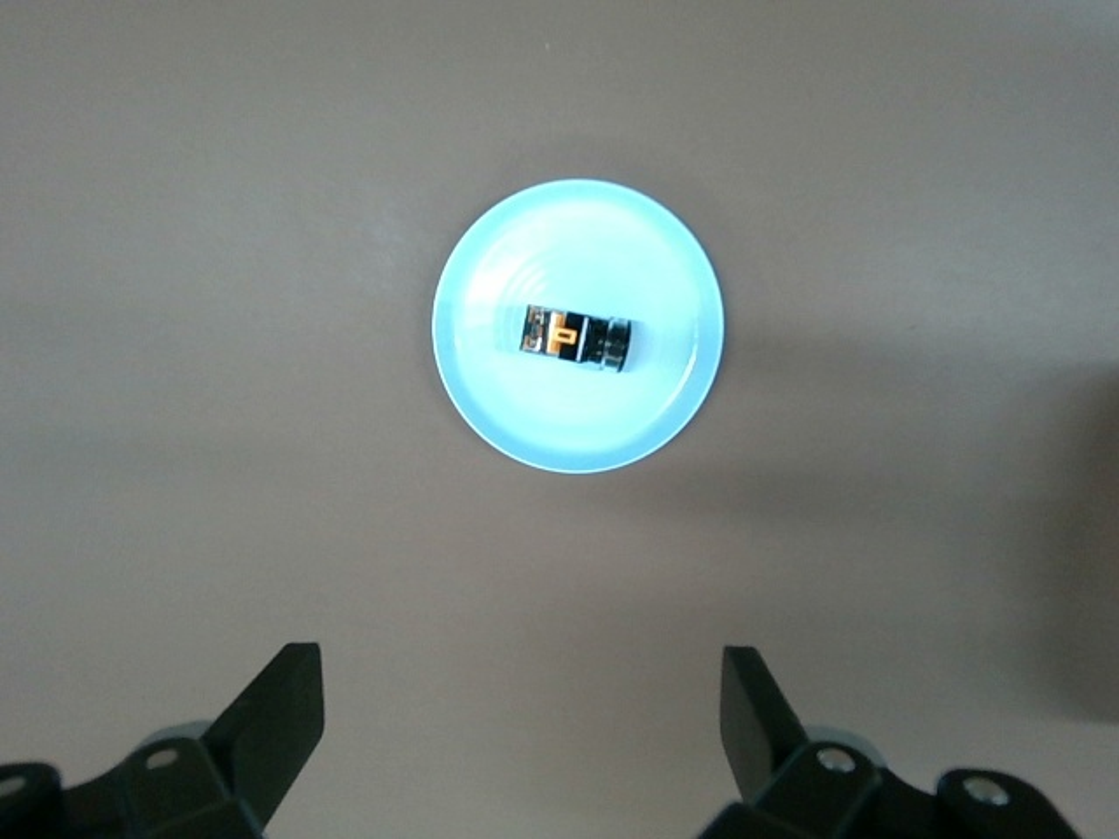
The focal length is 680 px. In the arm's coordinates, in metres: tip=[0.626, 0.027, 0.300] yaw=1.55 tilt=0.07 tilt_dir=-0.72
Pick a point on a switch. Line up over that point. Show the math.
Switch: at (579, 334)
Where the gripper would land: (569, 459)
Error right in the image ≈ 0.009 m
Error up in the image ≈ 0.082 m
Image right, in the arm's axes = (cos(yaw), sin(yaw)) = (cos(1.55), sin(1.55)) = (0.021, 1.000)
Image up, in the arm's axes = (-sin(yaw), cos(yaw)) = (-1.000, 0.021)
Move = error right · image right + error up · image up = 0.009 · (0.021, 1.000) + 0.082 · (-1.000, 0.021) = (-0.082, 0.011) m
Goal = tip + move = (0.626, 0.027) + (-0.082, 0.011) = (0.544, 0.038) m
Length of the move = √((-0.082)² + 0.011²) = 0.083 m
Lined up already (within 0.02 m)? 0.083 ≥ 0.02, so no
